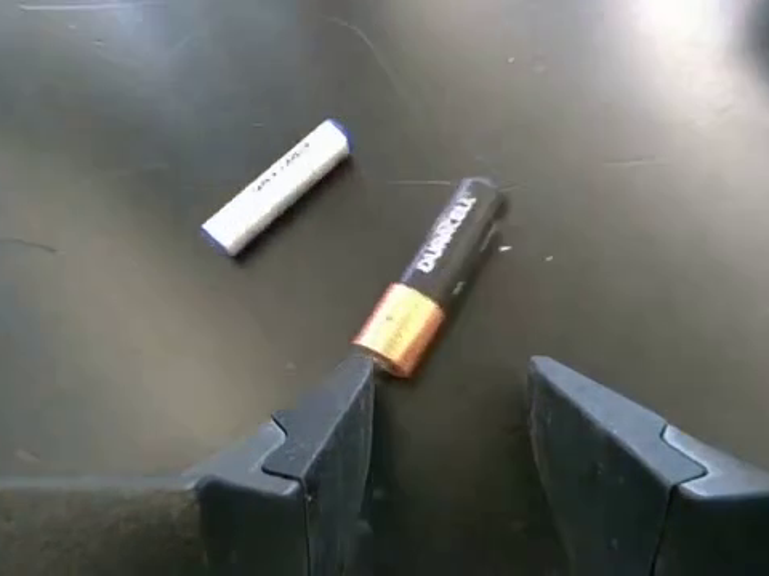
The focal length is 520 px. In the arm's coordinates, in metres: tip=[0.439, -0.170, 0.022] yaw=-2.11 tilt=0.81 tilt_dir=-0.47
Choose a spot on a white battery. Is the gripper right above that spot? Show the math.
White battery: at (279, 186)
Where the gripper would land: (451, 389)
Error right in the picture ~ -0.039 m
Error up in the picture ~ 0.048 m
Picture right, in the arm's axes = (cos(yaw), sin(yaw)) = (cos(-2.11), sin(-2.11)) = (-0.513, -0.858)
Picture up, in the arm's axes = (-sin(yaw), cos(yaw)) = (0.858, -0.513)
Move = error right * picture right + error up * picture up = -0.039 * (-0.513, -0.858) + 0.048 * (0.858, -0.513) = (0.061, 0.009) m
Goal = tip + move = (0.439, -0.170) + (0.061, 0.009) = (0.500, -0.161) m
Length of the move = sqrt(0.061**2 + 0.009**2) = 0.062 m
Lined up (within 0.02 m)? 0.062 >= 0.02, so no
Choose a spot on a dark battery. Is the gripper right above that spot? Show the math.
Dark battery: at (431, 276)
Where the gripper would land: (451, 389)
Error right in the picture ~ -0.003 m
Error up in the picture ~ 0.023 m
Picture right, in the arm's axes = (cos(yaw), sin(yaw)) = (cos(-2.11), sin(-2.11)) = (-0.513, -0.858)
Picture up, in the arm's axes = (-sin(yaw), cos(yaw)) = (0.858, -0.513)
Move = error right * picture right + error up * picture up = -0.003 * (-0.513, -0.858) + 0.023 * (0.858, -0.513) = (0.021, -0.009) m
Goal = tip + move = (0.439, -0.170) + (0.021, -0.009) = (0.460, -0.179) m
Length of the move = sqrt(0.021**2 + (-0.009)**2) = 0.023 m
Lined up (within 0.02 m)? 0.023 >= 0.02, so no
